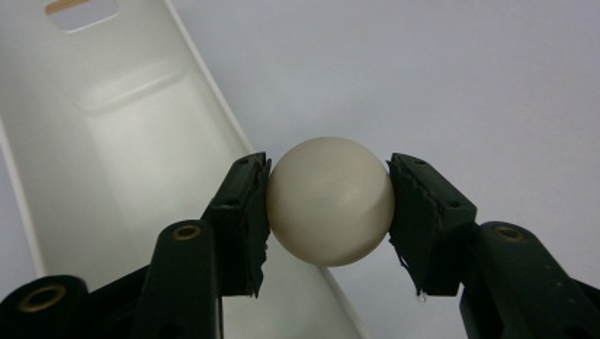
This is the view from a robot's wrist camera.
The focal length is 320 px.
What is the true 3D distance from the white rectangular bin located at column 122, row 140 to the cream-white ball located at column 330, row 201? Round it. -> 22cm
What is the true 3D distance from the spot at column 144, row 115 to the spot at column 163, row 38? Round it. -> 6cm
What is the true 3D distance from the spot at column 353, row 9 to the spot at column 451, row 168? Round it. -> 17cm
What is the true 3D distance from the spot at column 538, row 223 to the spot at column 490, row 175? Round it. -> 5cm
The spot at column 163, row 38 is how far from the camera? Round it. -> 24cm
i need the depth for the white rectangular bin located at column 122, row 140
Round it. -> 24cm
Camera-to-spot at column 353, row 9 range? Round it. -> 29cm
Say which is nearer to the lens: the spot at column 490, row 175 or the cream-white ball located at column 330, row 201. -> the cream-white ball located at column 330, row 201
